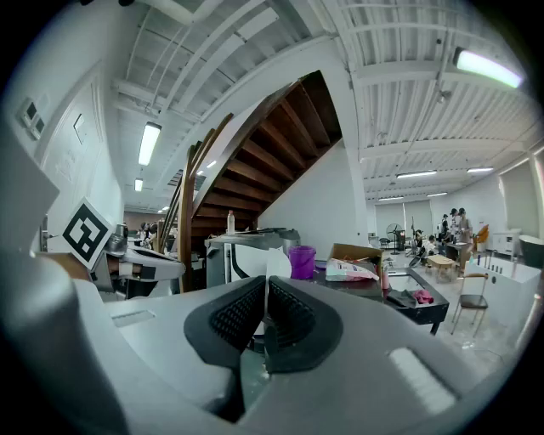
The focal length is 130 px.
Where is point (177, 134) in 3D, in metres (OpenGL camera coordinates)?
(-1.433, 1.223, -1.552)

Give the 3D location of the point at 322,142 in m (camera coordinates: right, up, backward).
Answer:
(0.783, 1.061, -1.696)

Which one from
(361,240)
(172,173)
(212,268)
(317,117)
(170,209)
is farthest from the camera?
(172,173)

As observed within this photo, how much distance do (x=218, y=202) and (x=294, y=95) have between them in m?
1.531

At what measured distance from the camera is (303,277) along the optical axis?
2.118ft

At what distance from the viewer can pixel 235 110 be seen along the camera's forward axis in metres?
1.119

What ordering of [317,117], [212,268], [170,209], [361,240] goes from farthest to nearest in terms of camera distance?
[170,209] → [361,240] → [317,117] → [212,268]

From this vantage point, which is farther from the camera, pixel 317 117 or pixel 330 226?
pixel 330 226

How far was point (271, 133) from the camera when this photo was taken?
3.921 ft

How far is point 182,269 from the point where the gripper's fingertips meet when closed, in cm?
16.8

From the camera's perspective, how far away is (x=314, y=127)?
1389 millimetres

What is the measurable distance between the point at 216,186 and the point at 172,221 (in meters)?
1.353

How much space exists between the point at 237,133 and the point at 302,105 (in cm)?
73.4

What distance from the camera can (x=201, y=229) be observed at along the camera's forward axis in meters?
1.915

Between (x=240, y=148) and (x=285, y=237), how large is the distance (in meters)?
1.128

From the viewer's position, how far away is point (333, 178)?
5.816 ft

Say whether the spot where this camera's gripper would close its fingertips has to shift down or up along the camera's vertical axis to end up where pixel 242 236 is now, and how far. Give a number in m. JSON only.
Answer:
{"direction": "down", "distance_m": 0.135}

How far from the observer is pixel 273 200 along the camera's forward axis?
2263 mm

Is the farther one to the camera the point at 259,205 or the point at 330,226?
the point at 259,205

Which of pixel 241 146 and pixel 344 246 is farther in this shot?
pixel 344 246

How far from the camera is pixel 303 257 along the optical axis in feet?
2.124

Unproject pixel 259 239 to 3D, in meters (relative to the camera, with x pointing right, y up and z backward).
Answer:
(-0.079, -0.199, -0.983)

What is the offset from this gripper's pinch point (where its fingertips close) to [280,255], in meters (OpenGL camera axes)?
(0.018, 0.007, -0.030)

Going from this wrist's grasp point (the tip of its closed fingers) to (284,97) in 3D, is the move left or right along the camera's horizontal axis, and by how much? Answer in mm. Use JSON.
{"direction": "right", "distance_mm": 132}

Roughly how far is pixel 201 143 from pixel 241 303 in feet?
6.675

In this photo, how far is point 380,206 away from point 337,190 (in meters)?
3.903

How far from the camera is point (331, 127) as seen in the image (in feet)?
5.078
